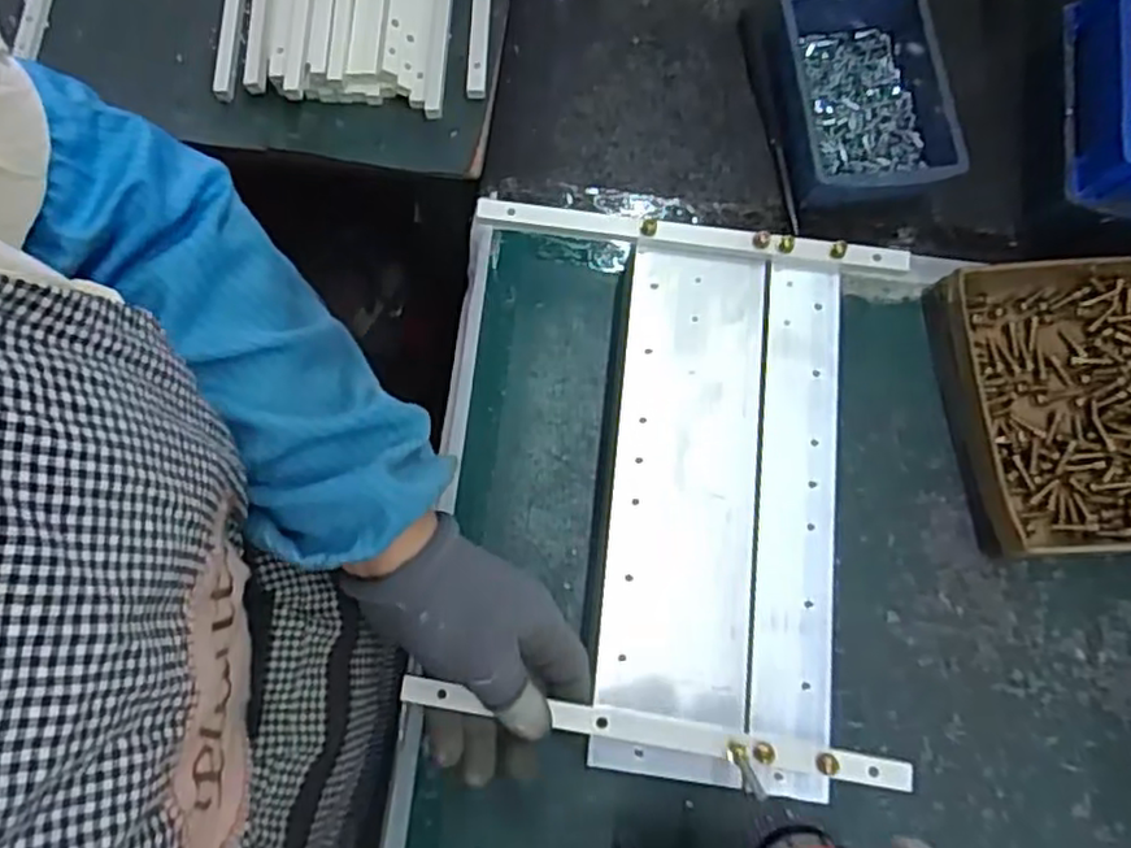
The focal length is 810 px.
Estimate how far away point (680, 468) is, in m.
0.432
